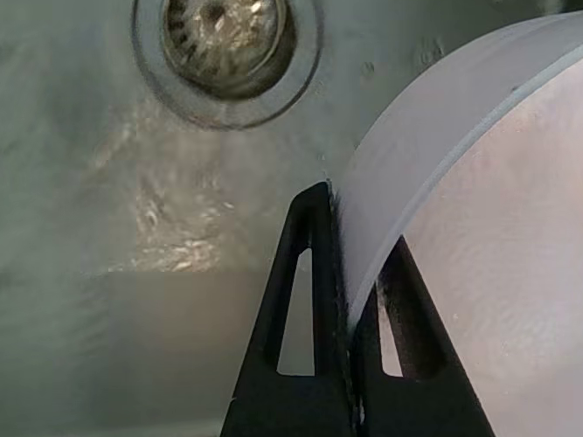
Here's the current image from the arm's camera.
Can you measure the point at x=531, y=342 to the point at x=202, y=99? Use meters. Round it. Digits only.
0.23

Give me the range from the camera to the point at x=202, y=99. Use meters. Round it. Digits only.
0.35

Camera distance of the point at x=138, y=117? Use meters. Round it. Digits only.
0.34

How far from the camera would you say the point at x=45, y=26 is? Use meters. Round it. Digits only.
0.31

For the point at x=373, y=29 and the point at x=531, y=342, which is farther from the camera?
point at x=373, y=29

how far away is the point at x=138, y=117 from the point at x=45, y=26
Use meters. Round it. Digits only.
0.07

